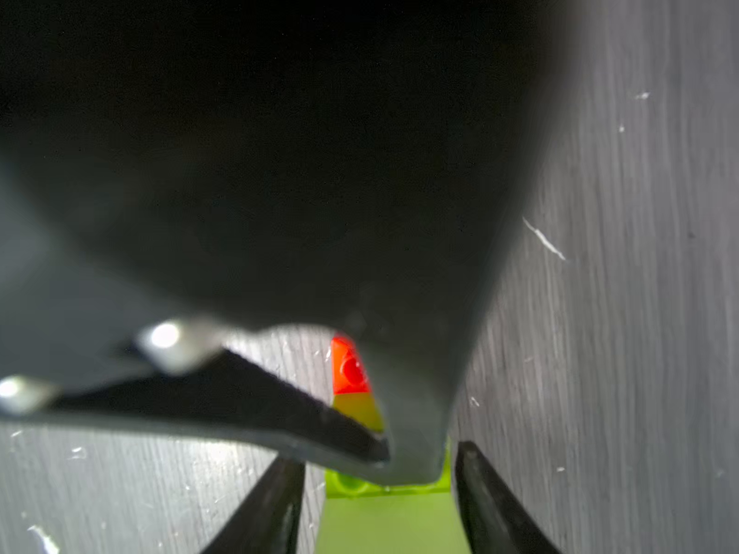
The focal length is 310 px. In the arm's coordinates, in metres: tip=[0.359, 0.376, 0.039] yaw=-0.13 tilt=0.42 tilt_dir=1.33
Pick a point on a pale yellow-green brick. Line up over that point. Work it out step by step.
Pale yellow-green brick: at (387, 522)
Spot straight below the gripper: (393, 456)
Error right in the picture ≈ -0.002 m
Error up in the picture ≈ 0.002 m
Picture right, in the arm's axes = (cos(yaw), sin(yaw)) = (cos(-0.13), sin(-0.13)) = (0.992, -0.130)
Picture up, in the arm's axes = (-sin(yaw), cos(yaw)) = (0.130, 0.992)
Move = error right × picture right + error up × picture up = -0.002 × (0.992, -0.130) + 0.002 × (0.130, 0.992) = (-0.002, 0.002) m
Target = tip + move = (0.359, 0.376) + (-0.002, 0.002) = (0.357, 0.378) m
Length of the move = √((-0.002)² + 0.002²) = 0.003 m
Lined up to begin with (within 0.02 m)? 0.003 < 0.02, so yes
